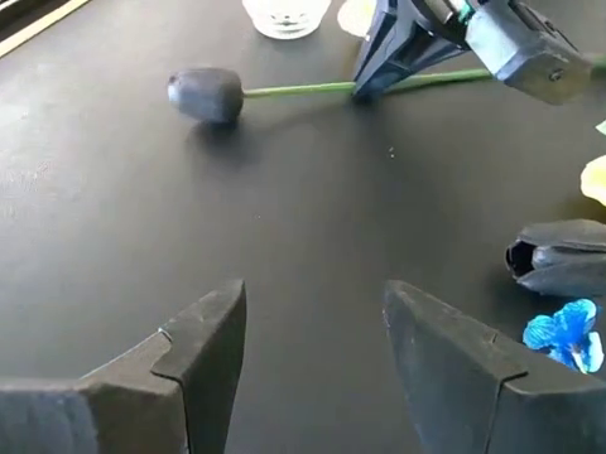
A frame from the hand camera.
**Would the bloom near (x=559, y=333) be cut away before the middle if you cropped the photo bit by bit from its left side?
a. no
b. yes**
a

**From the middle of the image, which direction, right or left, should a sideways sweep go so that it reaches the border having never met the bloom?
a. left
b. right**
a

